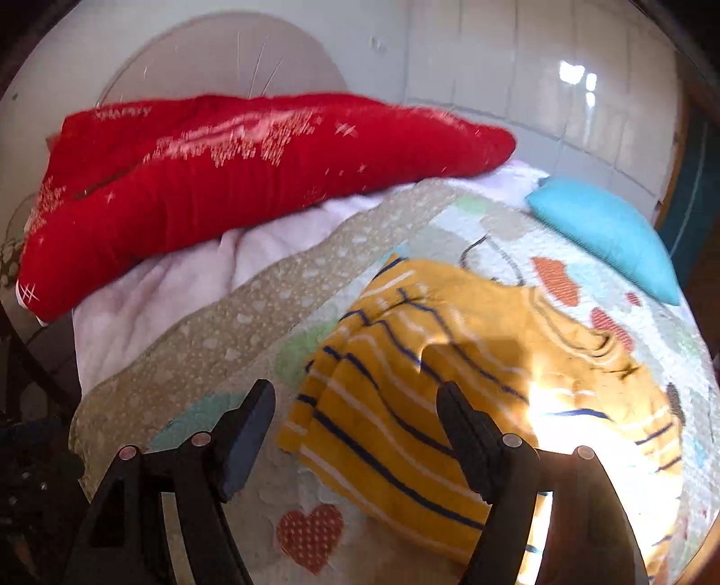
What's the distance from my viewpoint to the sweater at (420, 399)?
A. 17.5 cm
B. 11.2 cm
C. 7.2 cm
A.
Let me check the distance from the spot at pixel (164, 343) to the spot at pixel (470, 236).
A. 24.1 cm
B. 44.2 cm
B.
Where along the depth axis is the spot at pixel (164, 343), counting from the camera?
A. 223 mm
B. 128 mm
A.
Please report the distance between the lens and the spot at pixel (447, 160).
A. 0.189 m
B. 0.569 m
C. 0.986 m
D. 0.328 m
B.
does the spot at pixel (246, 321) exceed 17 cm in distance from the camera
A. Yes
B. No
A.
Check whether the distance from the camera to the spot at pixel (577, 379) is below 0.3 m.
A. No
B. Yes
B.
